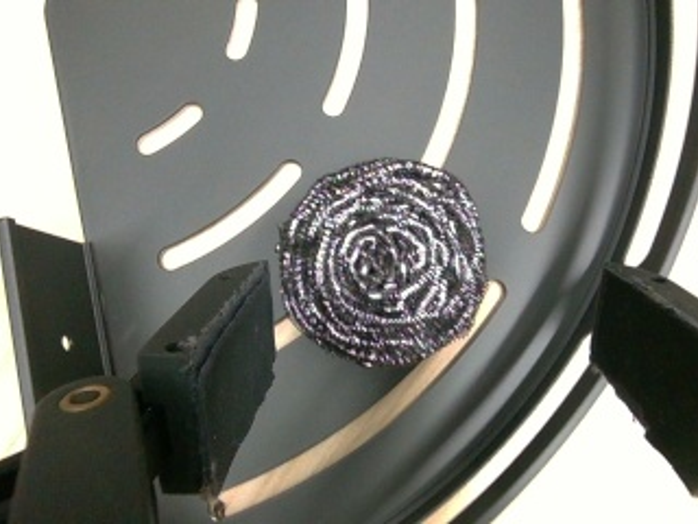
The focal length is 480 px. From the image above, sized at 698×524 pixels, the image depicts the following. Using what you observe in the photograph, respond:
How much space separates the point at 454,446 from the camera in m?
0.15

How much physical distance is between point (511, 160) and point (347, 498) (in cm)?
12.7

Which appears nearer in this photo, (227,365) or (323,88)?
(227,365)

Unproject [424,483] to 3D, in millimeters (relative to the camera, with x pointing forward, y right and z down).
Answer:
(151, 25, 72)

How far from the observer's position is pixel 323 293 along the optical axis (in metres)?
0.12

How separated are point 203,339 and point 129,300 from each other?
104 mm

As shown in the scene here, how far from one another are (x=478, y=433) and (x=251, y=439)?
0.241 ft

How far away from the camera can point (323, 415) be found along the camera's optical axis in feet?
0.51

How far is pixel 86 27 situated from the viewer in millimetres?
177

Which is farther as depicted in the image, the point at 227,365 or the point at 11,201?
the point at 11,201

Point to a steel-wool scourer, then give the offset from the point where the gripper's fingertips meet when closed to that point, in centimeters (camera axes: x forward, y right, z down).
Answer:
(384,260), offset (0.7, -1.1, -0.8)

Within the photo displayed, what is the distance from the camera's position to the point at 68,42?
17.7 cm

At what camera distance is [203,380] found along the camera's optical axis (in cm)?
7.0

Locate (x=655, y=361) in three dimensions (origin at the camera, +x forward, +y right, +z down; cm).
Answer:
(7.7, 5.3, 1.7)

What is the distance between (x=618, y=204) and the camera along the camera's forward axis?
159 millimetres

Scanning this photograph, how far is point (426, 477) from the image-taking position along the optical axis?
5.95 inches

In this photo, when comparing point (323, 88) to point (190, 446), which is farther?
point (323, 88)

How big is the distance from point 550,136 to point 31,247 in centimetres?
16.7
